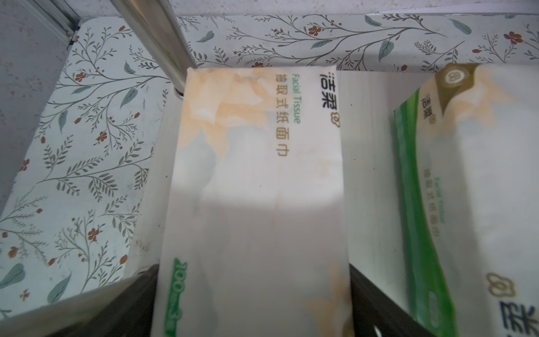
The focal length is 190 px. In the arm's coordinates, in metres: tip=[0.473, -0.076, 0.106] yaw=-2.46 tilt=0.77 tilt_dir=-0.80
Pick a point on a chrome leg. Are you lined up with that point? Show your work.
Chrome leg: pixel (151, 37)
Where the gripper would land if lowered vertically: (265, 251)
Gap right in the image ≈ -0.064 m
Gap up in the image ≈ 0.128 m
Image right, in the arm's axes = (cos(yaw), sin(yaw)) = (cos(-2.46), sin(-2.46)) = (-0.777, -0.630)
Image up, in the arm's axes = (-sin(yaw), cos(yaw)) = (0.630, -0.777)
Move = gap right × image right + gap up × image up = -0.064 × (-0.777, -0.630) + 0.128 × (0.630, -0.777) = (0.130, -0.059) m
Goal = tip + move = (0.473, -0.076) + (0.130, -0.059) = (0.603, -0.135) m
Distance to move = √(0.130² + (-0.059)²) = 0.143 m
Lined up (within 0.02 m)? 0.143 ≥ 0.02, so no
